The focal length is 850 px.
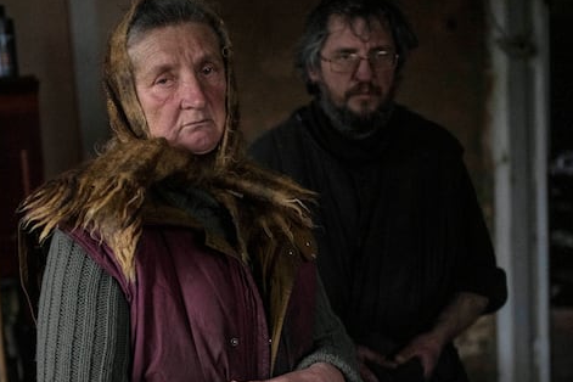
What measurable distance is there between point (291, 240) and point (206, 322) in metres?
0.25

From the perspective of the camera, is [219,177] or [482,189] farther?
[482,189]

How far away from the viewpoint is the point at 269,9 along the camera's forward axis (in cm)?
369

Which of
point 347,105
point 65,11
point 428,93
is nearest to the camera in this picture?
point 347,105

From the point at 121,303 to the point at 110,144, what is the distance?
292mm

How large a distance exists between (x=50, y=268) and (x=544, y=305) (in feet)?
11.0

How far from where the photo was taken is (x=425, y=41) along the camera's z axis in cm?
406

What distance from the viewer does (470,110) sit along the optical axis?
4.16 metres

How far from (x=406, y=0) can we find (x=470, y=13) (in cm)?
33

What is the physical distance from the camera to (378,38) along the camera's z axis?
198 centimetres

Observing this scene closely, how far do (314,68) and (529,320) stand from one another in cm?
252

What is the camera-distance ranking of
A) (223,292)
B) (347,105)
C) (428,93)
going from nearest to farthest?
(223,292) < (347,105) < (428,93)

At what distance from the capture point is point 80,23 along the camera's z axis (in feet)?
11.2

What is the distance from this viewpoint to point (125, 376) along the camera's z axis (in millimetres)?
1137

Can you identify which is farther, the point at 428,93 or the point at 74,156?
the point at 428,93

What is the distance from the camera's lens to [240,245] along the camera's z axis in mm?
1284

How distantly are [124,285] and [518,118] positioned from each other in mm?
3222

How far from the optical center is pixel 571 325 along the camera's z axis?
19.3 feet

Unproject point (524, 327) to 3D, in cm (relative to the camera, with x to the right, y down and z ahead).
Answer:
(114, 66, 411)

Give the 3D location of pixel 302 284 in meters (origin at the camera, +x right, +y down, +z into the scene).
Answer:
(0.03, 0.15, 1.37)

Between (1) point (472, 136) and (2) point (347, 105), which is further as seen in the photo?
(1) point (472, 136)

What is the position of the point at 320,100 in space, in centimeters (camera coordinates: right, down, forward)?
(8, -21, 203)

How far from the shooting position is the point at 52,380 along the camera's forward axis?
1.10 meters
